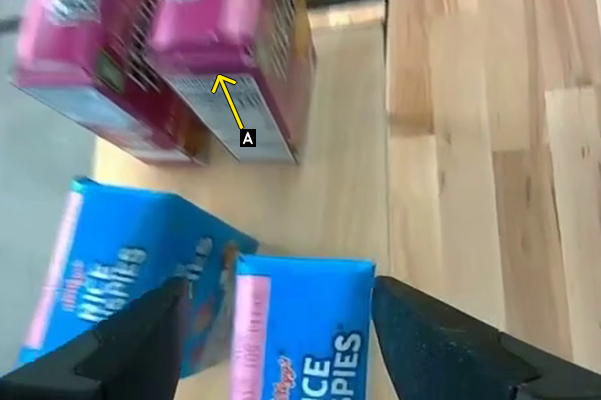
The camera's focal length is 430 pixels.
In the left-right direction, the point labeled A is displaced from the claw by 2.1 cm to the left.
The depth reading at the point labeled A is 16.2 cm.
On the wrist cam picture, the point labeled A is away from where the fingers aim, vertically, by 5.2 cm up.
